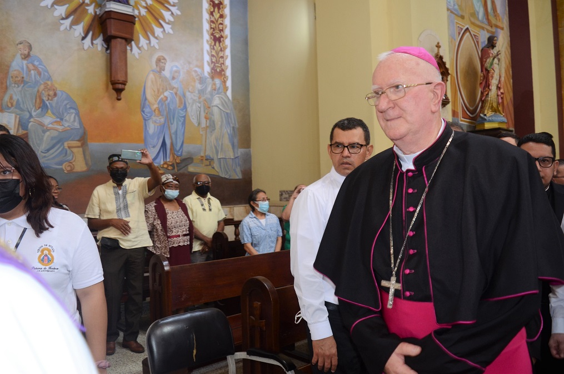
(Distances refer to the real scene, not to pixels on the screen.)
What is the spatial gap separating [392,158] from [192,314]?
1.53 meters

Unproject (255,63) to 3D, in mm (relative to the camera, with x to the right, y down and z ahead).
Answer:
(-563, -2596, 9664)

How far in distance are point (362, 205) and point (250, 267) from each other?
8.26 ft

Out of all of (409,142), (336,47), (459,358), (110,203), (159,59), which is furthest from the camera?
(159,59)

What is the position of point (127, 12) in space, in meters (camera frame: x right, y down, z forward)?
(-2.52, -2.84, 7.48)

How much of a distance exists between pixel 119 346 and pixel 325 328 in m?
3.50

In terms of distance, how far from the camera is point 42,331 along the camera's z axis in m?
0.62

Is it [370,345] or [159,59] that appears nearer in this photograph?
[370,345]

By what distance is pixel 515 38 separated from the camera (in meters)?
9.95

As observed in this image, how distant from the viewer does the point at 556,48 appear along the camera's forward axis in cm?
1030

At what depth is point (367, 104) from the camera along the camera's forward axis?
6.33 m

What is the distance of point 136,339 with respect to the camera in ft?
16.9

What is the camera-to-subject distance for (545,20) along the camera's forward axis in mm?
10180

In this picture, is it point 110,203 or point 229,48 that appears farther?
point 229,48

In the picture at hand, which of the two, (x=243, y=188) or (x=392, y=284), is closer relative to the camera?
(x=392, y=284)

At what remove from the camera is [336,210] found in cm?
221

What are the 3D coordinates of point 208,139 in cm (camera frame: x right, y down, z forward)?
(-145, -94, 904)

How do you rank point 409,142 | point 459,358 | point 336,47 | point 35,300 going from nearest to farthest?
point 35,300, point 459,358, point 409,142, point 336,47

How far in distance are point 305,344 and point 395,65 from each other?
4139mm

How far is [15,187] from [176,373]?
1391 mm

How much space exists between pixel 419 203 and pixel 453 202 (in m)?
0.14

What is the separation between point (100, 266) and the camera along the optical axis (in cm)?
207

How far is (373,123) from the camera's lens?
6266 mm
